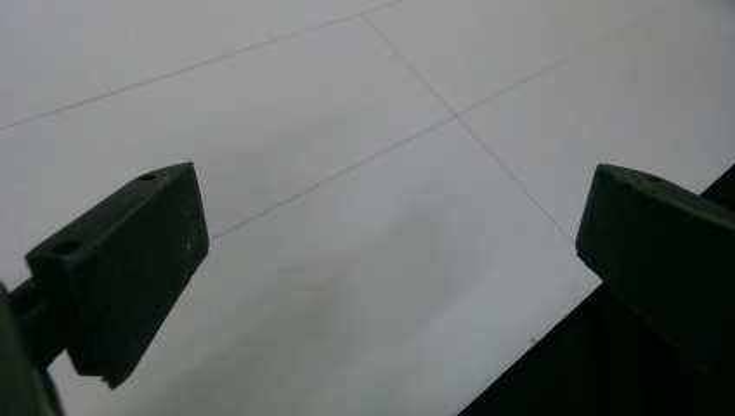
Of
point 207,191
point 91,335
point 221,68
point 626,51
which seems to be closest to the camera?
point 91,335

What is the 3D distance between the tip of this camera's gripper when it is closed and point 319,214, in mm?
64

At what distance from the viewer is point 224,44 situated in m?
0.20

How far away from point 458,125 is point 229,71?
12.4cm

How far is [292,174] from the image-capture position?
0.17 meters

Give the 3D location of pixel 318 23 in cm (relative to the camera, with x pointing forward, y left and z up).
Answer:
(22.3, 3.0, 11.0)

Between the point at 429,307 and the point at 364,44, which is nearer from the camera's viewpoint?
the point at 429,307

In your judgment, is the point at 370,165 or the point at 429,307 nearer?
the point at 429,307

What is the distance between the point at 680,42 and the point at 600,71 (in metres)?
0.09

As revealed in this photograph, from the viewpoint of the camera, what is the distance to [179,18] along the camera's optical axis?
8.23 inches

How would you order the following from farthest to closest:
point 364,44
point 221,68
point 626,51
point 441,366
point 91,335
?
point 626,51 > point 364,44 > point 221,68 > point 441,366 > point 91,335

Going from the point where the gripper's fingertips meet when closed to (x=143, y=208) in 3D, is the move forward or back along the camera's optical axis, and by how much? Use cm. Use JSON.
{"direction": "back", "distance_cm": 4.1}

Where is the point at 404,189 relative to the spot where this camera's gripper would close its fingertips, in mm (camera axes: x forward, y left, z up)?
(71, -13, 4)

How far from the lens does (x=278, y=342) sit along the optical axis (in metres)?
0.14

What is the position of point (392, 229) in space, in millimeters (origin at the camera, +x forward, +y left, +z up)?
(168, -11, -9)

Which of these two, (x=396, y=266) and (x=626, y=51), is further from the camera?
(x=626, y=51)

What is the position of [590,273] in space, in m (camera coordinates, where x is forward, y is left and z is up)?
(0.172, -0.102, -0.030)

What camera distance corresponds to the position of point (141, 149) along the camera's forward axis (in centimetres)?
16.8

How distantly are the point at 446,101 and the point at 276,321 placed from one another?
0.475ft

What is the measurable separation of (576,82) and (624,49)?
5.9 cm

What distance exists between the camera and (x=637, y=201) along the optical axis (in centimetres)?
7.4

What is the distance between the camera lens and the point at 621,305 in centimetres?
16.8

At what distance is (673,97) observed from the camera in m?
0.24

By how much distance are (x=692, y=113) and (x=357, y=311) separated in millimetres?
246

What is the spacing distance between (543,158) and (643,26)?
16.5 cm

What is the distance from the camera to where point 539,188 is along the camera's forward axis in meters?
0.19

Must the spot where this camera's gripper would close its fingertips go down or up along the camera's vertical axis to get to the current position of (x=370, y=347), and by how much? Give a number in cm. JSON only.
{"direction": "down", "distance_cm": 5.8}
